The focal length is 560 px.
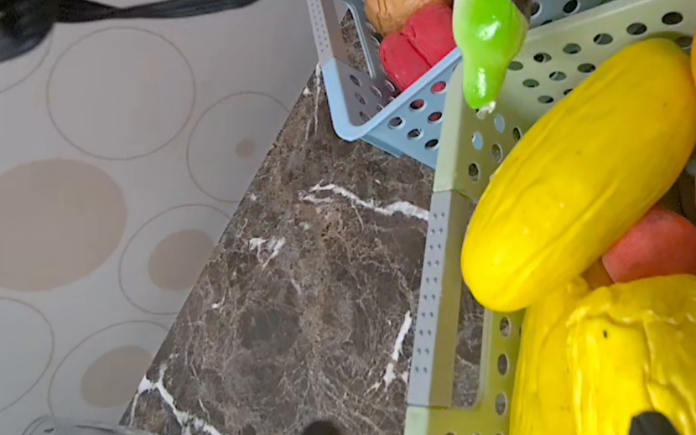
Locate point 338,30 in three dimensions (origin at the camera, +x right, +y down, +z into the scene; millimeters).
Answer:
(-5, -110, 352)

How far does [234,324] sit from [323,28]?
22.8 centimetres

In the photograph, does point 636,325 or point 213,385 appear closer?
point 636,325

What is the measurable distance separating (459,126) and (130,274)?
1.334 feet

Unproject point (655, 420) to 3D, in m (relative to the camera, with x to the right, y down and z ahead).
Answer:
(0.048, 0.030, 0.085)

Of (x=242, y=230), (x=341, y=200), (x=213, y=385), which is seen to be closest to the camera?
(x=341, y=200)

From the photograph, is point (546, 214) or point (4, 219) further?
point (4, 219)

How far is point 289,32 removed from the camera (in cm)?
55.0

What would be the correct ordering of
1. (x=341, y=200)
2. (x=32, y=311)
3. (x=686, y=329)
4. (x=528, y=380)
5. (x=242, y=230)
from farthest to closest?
(x=32, y=311), (x=242, y=230), (x=341, y=200), (x=528, y=380), (x=686, y=329)

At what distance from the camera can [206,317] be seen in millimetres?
498

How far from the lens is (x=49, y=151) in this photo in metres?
0.495

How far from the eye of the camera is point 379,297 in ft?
1.208

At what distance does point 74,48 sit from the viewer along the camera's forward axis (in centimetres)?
47.0

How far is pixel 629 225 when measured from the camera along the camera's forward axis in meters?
0.202

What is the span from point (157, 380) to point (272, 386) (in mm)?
144

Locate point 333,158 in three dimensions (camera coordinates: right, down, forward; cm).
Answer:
(-0.8, -4.3, 44.2)

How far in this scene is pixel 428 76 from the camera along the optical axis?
26.4cm

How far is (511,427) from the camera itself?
0.781 feet

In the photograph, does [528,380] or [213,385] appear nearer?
[528,380]

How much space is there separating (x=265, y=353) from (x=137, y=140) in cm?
21.0

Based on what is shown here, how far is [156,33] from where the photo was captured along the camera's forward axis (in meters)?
0.494

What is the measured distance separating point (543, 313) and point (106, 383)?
483mm

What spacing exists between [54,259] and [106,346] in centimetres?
9.6
